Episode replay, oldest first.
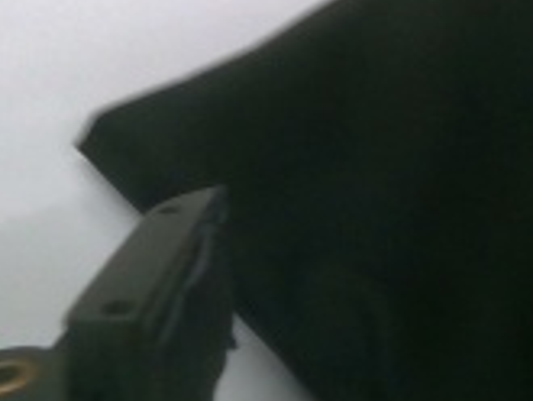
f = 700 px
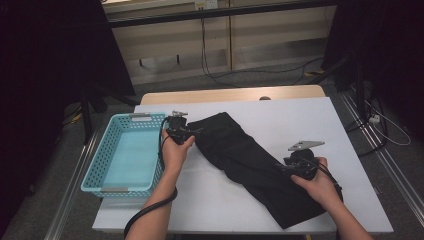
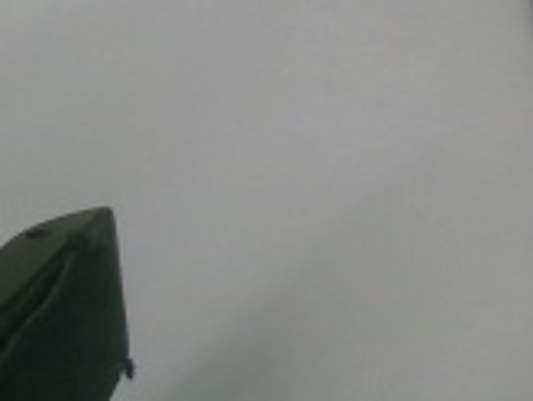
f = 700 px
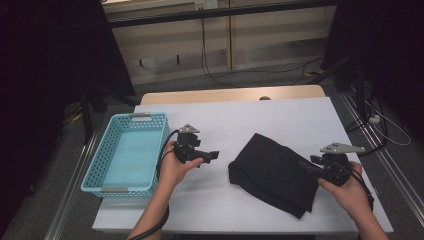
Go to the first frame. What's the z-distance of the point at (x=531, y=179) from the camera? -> 6.1 inches, roughly.
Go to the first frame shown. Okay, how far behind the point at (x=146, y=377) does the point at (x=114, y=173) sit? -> My estimate is 3.4 inches.
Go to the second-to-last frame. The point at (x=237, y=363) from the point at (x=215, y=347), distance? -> approx 0.2 inches
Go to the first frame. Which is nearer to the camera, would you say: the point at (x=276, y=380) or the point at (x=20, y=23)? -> Should be the point at (x=276, y=380).
